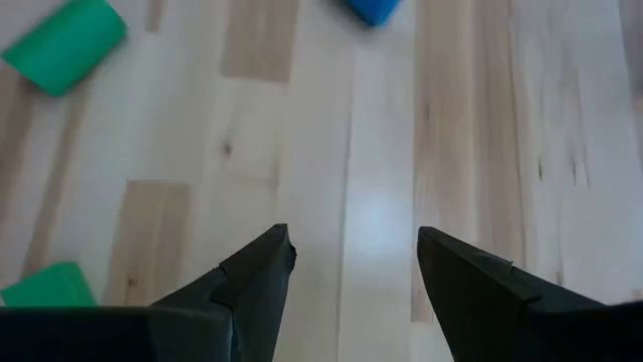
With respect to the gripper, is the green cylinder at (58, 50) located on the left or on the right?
left
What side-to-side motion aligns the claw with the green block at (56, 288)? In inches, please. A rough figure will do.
left by 6 inches
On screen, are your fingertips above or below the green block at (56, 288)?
above
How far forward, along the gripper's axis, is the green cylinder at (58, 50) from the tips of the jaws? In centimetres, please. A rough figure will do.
10 centimetres
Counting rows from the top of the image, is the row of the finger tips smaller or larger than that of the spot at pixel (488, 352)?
smaller
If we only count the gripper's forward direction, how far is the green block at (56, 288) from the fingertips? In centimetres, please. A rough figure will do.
4 centimetres
